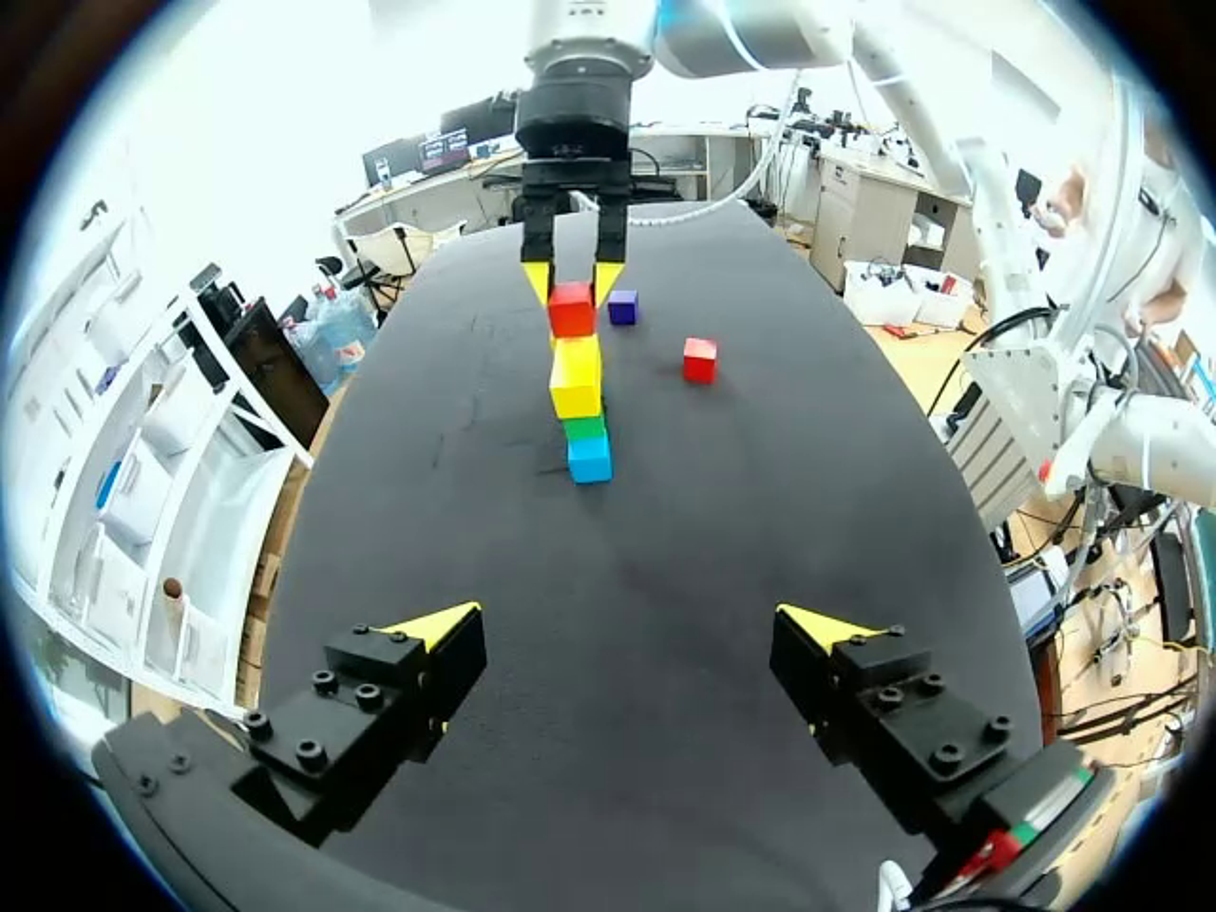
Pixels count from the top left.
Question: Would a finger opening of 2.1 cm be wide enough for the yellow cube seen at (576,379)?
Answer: no

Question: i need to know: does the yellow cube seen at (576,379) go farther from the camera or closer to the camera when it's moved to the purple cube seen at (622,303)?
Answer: farther

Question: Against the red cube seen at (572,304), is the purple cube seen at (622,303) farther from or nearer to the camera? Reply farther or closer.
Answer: farther

